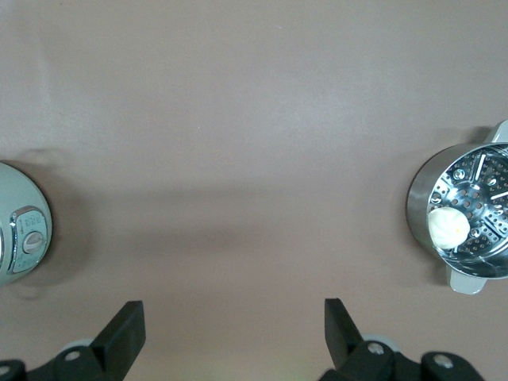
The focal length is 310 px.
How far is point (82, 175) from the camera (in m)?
0.614
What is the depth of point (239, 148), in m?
0.593
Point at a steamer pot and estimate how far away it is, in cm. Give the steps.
Pixel: (471, 207)
Edge pixels: (456, 144), (456, 291)
Span in pixels = 291 − 144 = 147 px
Actual span ≈ 27.2 cm
Distance from the camera = focal length × actual span / span in pixels = 310 × 27.2 / 147 = 57.4 cm
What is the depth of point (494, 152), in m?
0.541
